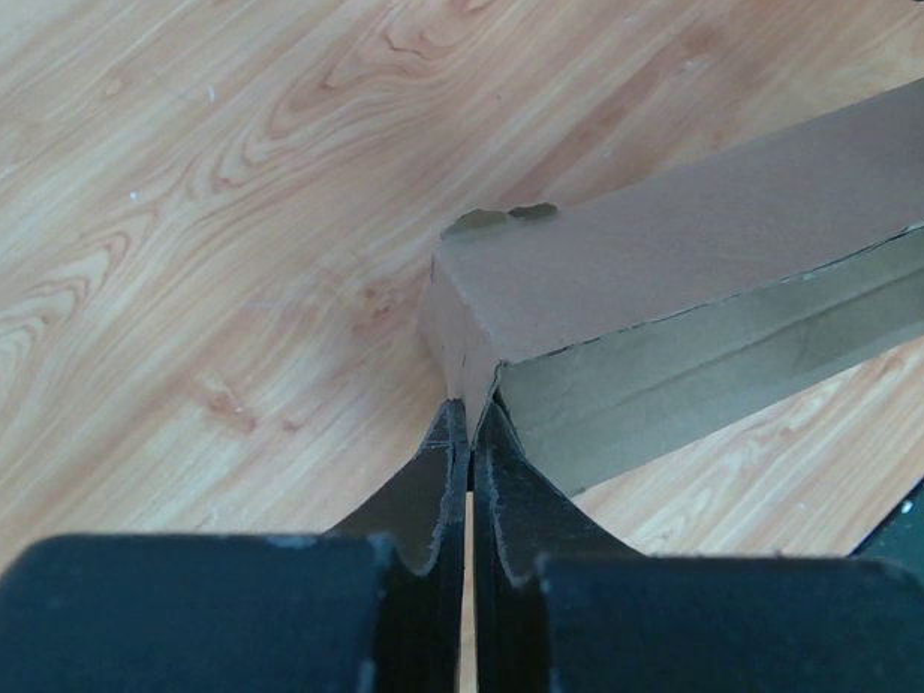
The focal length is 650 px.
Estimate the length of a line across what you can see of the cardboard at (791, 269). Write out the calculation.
Real span ≈ 6.5 cm
Opposite edges: (752, 143), (826, 377)
Apparent span = sqrt((826 - 752)^2 + (377 - 143)^2) = 245 px
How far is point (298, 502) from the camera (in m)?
0.32
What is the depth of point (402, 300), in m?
0.33
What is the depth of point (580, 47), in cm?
34.5
